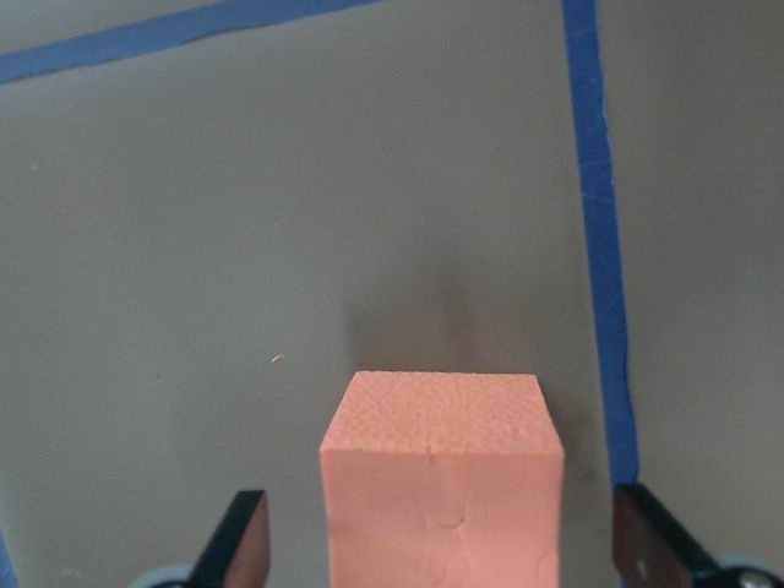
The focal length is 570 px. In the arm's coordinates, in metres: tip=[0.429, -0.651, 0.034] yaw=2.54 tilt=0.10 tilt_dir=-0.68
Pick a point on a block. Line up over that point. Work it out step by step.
Block: at (442, 464)
Where the gripper would land: (437, 501)
Offset right in the image ≈ 0.003 m
Offset up in the image ≈ 0.023 m
Image right, in the arm's axes = (cos(yaw), sin(yaw)) = (cos(2.54), sin(2.54)) = (-0.824, 0.566)
Image up, in the arm's axes = (-sin(yaw), cos(yaw)) = (-0.566, -0.824)
Move = offset right * image right + offset up * image up = 0.003 * (-0.824, 0.566) + 0.023 * (-0.566, -0.824) = (-0.015, -0.017) m
Goal = tip + move = (0.429, -0.651) + (-0.015, -0.017) = (0.414, -0.668) m
Distance to move = sqrt((-0.015)^2 + (-0.017)^2) = 0.023 m
Lined up to begin with (within 0.02 m)? 0.023 >= 0.02, so no
